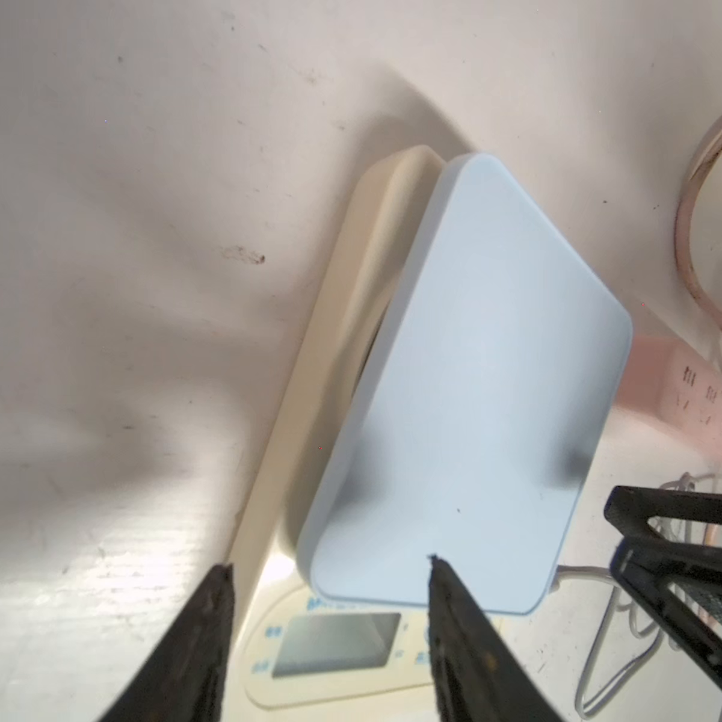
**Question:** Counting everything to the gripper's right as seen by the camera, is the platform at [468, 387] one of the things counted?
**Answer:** Yes.

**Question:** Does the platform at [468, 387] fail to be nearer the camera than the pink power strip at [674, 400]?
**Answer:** No.

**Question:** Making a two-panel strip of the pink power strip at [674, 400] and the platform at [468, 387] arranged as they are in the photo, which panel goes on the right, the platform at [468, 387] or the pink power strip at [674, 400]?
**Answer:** The pink power strip.

